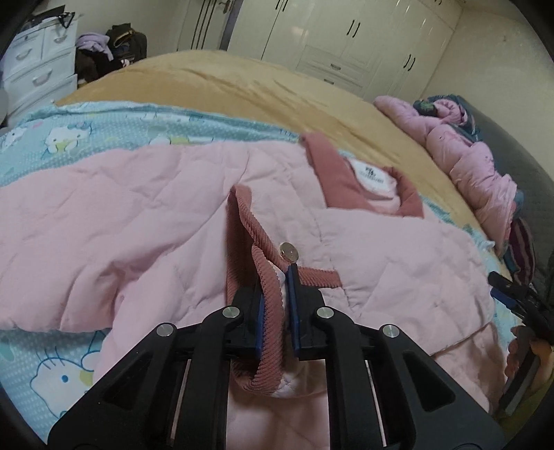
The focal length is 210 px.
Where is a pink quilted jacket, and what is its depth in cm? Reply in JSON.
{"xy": [156, 215], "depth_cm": 13.6}
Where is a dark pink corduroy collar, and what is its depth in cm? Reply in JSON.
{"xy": [346, 180], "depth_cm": 25.8}
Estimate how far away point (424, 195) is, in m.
0.441
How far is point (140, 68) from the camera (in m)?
0.462
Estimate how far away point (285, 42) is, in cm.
165.9
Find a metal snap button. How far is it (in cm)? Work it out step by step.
Location: (288, 250)
Edges: (280, 244), (297, 260)
Apparent size = sqrt((297 - 280)^2 + (260 - 244)^2) = 23 px
Physical size ≈ 1.6 cm
Distance from the camera = focal length * physical size / apparent size = 210 * 1.6 / 23 = 14.6 cm
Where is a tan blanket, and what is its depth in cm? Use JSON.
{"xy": [242, 87], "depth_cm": 51.6}
